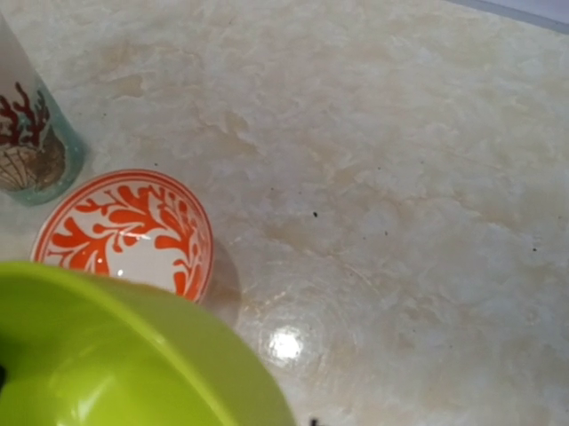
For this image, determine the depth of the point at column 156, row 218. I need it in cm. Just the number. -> 28.9
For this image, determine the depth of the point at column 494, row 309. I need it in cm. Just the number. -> 26.7
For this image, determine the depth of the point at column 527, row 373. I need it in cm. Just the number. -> 24.7
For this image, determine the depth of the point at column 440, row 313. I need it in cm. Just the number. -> 27.0
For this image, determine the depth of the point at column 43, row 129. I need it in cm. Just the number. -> 28.9
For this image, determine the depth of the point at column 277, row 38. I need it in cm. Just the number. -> 38.6
